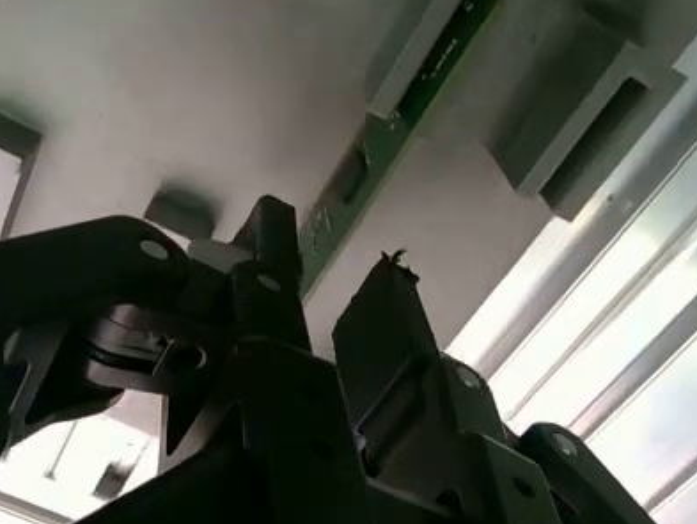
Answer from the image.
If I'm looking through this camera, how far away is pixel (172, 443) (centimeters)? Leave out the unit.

10.2

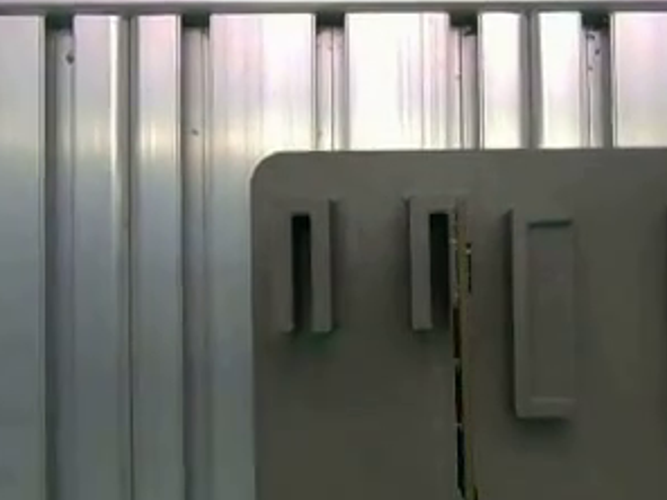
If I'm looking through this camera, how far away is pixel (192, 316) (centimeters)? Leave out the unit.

26.8

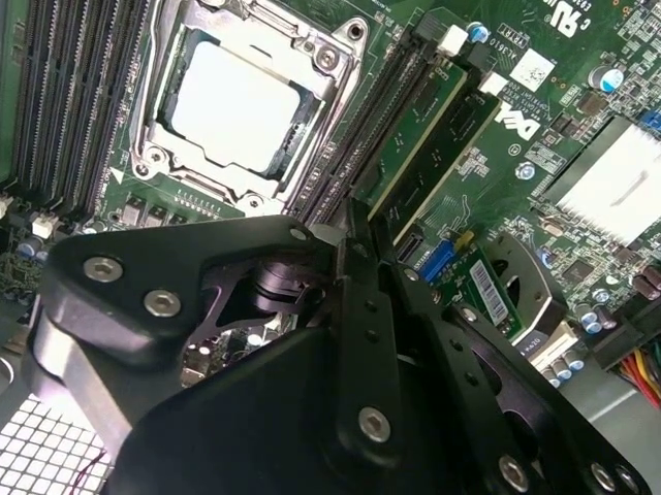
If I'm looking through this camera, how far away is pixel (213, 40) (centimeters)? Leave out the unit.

14.9

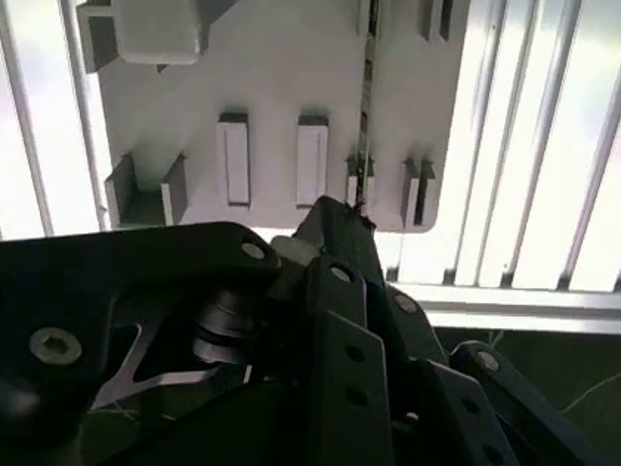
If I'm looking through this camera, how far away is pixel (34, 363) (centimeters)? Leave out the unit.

6.8

